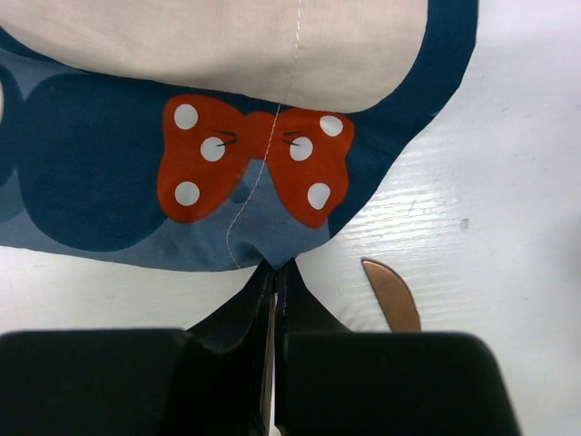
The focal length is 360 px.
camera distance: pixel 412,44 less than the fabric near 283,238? Yes.
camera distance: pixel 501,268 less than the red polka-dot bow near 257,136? No.
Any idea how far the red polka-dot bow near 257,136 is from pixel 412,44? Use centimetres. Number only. 7
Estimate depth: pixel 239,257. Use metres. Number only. 0.15
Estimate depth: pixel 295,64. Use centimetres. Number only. 12
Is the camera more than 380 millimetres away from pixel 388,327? No.
